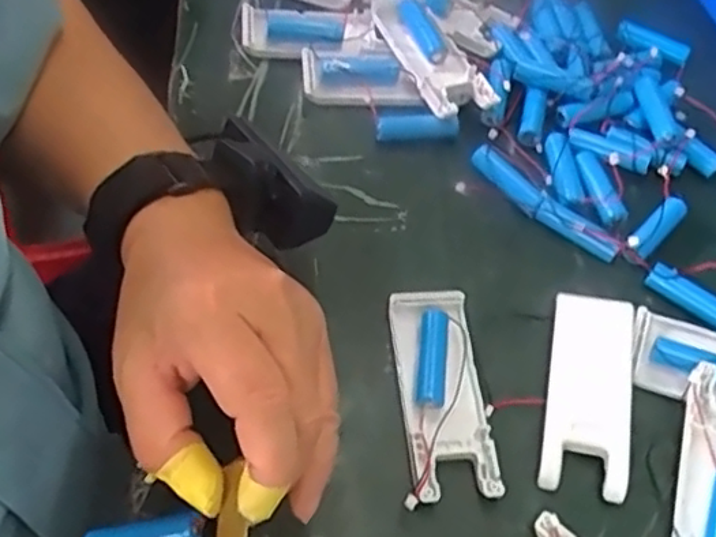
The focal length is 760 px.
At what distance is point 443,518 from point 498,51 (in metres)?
0.297

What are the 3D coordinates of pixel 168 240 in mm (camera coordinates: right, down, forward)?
(-73, -11, 293)

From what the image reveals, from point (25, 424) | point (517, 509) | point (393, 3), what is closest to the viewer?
point (25, 424)

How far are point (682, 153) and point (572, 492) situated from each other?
0.727 feet

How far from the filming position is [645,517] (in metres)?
0.352

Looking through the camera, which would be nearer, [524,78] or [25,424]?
[25,424]

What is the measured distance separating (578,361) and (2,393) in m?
0.263

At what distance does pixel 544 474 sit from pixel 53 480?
222 millimetres

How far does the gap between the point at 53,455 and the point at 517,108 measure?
1.101ft

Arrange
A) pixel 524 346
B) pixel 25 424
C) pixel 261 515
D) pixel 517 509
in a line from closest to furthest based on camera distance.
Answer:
pixel 261 515, pixel 25 424, pixel 517 509, pixel 524 346

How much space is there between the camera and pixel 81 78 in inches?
14.51

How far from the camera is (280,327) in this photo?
0.264 metres

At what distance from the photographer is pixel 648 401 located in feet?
1.276

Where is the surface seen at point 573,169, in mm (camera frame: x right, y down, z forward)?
(128, -59, 452)

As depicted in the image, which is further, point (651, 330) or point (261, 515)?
point (651, 330)

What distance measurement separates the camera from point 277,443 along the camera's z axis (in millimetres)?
248

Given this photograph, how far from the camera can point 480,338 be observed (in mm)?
397

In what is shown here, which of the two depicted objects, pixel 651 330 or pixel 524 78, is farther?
pixel 524 78

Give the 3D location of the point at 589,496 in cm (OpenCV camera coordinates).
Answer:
(10.9, 10.8, 35.9)

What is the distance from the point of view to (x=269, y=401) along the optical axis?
9.74 inches

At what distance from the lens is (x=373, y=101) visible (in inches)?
18.27

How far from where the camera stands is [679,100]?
0.485 metres

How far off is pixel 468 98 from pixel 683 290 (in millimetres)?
170
